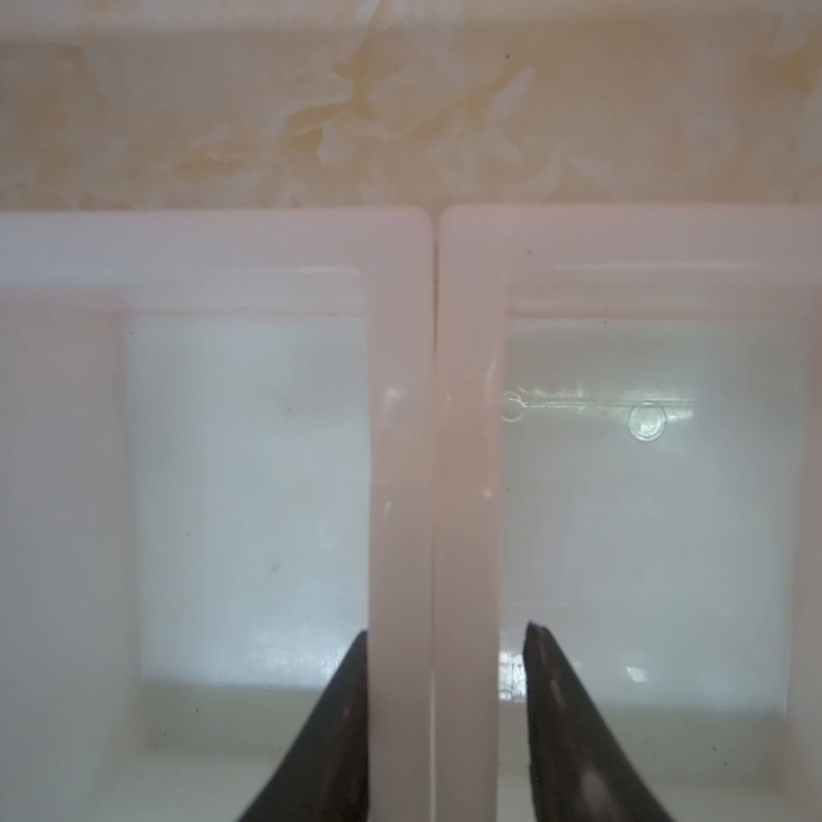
Prompt: How far are the fingers' ends from the divider @ (x=434, y=427)?
Response: 51 millimeters

